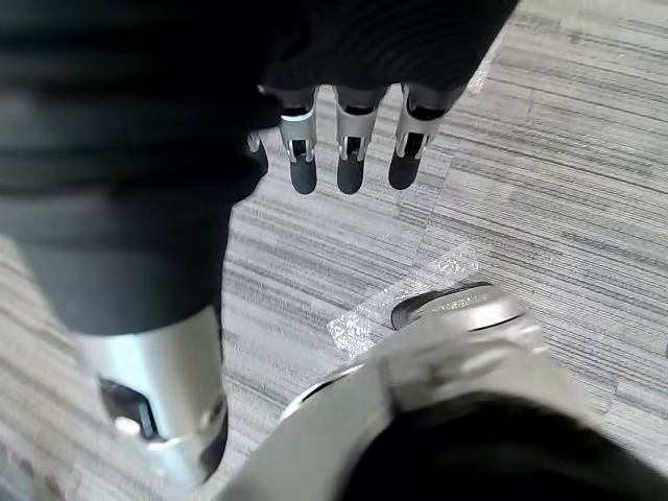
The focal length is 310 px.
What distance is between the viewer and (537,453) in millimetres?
106

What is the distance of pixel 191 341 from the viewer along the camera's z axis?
0.072 m

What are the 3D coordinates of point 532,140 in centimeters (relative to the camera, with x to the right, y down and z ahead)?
(37.8, -22.4, 57.4)

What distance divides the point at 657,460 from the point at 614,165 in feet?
1.598

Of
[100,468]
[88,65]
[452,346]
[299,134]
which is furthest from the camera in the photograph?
[100,468]

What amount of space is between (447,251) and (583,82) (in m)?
0.390

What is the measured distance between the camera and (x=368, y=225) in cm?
62.4

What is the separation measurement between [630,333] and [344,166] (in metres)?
0.611

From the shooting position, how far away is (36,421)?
2.444ft

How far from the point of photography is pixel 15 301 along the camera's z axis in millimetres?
802

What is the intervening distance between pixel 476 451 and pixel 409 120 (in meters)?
0.128

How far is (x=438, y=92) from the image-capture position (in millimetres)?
98

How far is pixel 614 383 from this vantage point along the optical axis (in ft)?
1.658

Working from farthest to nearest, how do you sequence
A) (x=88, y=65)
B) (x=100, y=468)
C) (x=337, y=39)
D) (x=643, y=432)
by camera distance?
1. (x=100, y=468)
2. (x=643, y=432)
3. (x=337, y=39)
4. (x=88, y=65)

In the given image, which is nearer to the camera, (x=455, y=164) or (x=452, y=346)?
(x=452, y=346)

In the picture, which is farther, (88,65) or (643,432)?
(643,432)

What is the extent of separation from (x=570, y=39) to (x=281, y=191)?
0.619m

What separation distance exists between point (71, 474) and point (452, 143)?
1.097 m

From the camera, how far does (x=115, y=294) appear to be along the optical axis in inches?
2.41

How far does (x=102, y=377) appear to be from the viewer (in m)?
0.071

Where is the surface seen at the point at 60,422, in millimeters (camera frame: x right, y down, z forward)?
(-623, 374, 730)

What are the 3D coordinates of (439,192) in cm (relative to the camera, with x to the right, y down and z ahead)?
(21.8, -13.4, 60.0)
